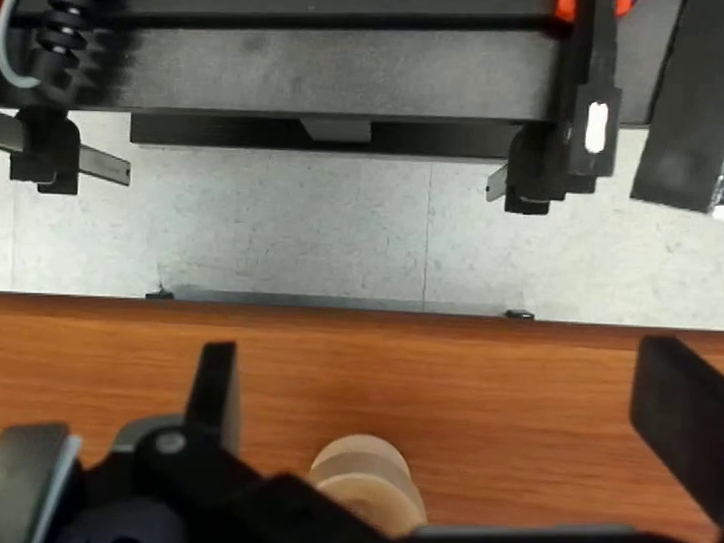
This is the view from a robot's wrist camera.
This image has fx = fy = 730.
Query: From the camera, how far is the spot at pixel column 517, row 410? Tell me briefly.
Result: The distance from the camera to the spot at pixel column 517, row 410 is 286 millimetres.
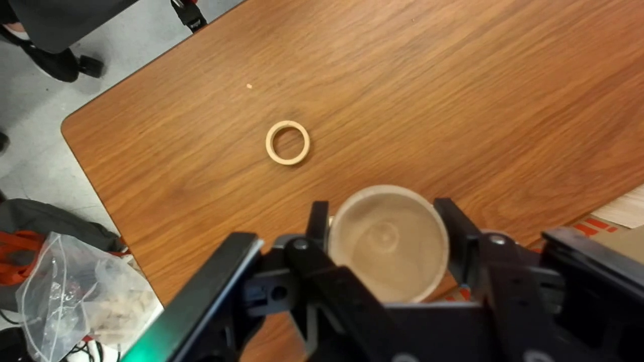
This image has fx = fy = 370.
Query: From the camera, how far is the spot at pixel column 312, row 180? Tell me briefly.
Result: The distance from the camera to the spot at pixel column 312, row 180 is 347 millimetres.
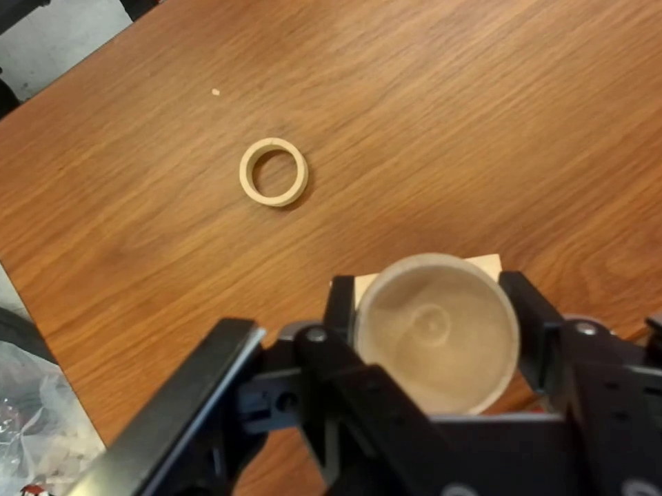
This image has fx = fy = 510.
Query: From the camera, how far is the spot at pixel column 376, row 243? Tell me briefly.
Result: The distance from the camera to the spot at pixel column 376, row 243 is 305 millimetres.
